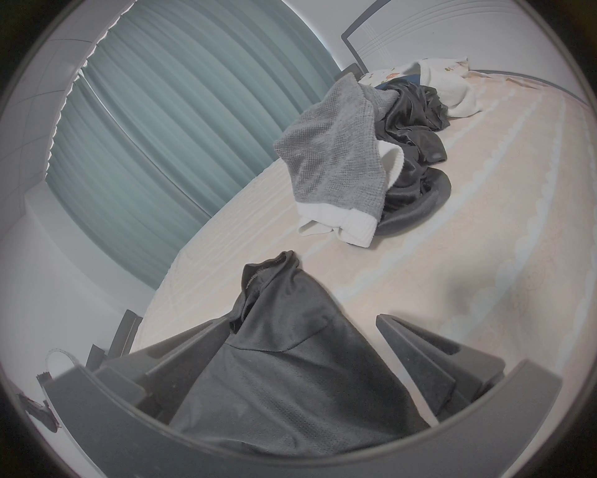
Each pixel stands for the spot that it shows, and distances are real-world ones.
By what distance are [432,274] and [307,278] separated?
111mm

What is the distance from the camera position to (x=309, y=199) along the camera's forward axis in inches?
8.74

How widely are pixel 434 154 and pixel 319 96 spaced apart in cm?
140.5

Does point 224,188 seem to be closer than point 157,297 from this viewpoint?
No

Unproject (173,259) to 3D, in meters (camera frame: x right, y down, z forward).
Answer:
(-1.497, 0.246, 1.646)

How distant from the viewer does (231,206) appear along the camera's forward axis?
873 millimetres

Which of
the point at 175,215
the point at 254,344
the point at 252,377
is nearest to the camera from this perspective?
the point at 252,377

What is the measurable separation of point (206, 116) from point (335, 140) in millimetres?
1392

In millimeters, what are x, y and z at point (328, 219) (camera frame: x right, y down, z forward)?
(34, -22, 177)

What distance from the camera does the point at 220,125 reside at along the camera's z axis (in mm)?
1039

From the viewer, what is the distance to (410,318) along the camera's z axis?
9.0 cm

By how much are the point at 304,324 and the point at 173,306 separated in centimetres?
52.4

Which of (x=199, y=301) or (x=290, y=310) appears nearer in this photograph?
(x=290, y=310)

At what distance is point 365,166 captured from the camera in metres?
0.139

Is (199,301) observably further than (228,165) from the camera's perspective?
No

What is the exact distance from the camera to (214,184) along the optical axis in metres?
1.291

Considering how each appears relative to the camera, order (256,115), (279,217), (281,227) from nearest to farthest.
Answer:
(281,227), (279,217), (256,115)

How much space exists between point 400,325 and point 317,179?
0.641ft

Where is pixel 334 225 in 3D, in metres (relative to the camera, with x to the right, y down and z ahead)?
(0.039, -0.014, 0.165)

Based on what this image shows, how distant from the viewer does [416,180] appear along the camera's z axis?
5.38 inches

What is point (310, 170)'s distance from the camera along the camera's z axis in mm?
218

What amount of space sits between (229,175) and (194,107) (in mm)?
644

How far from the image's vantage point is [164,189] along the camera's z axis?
120.8 cm
